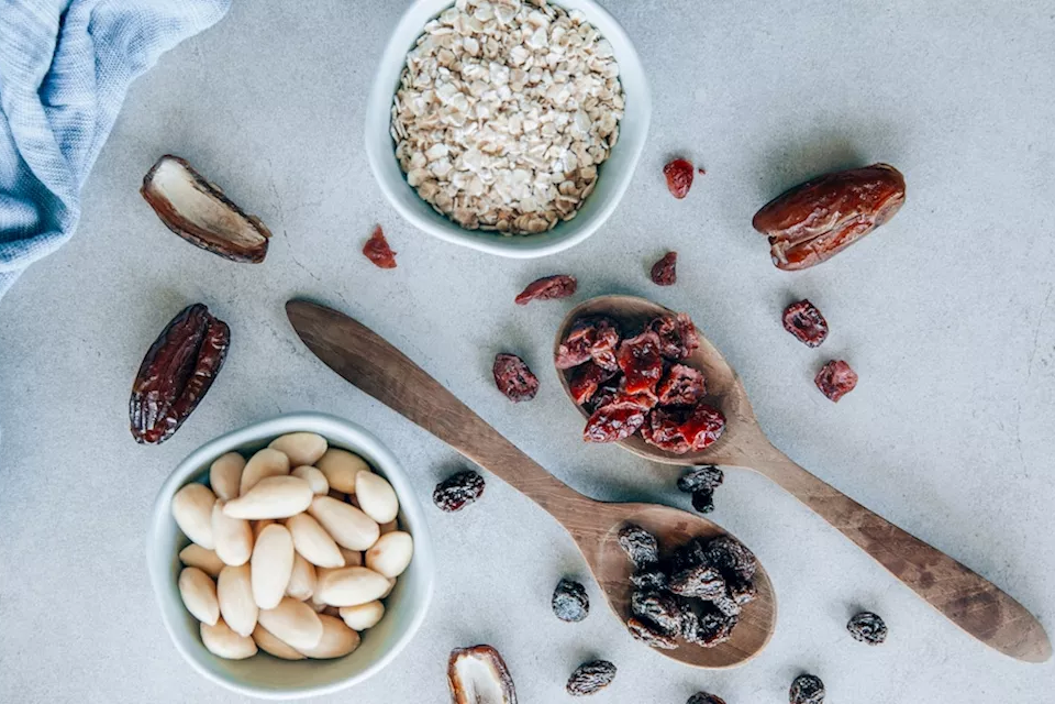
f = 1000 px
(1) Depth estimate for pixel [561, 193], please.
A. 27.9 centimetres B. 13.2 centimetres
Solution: A. 27.9 centimetres
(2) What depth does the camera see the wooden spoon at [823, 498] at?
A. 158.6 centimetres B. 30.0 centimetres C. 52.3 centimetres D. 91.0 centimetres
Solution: B. 30.0 centimetres
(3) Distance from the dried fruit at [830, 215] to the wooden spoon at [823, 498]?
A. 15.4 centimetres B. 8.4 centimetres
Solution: B. 8.4 centimetres
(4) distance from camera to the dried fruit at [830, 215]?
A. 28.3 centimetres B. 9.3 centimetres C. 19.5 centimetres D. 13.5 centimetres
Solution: A. 28.3 centimetres
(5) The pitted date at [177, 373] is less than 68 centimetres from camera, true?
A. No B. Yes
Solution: B. Yes
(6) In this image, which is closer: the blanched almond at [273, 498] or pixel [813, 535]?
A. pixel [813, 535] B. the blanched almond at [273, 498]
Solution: B. the blanched almond at [273, 498]
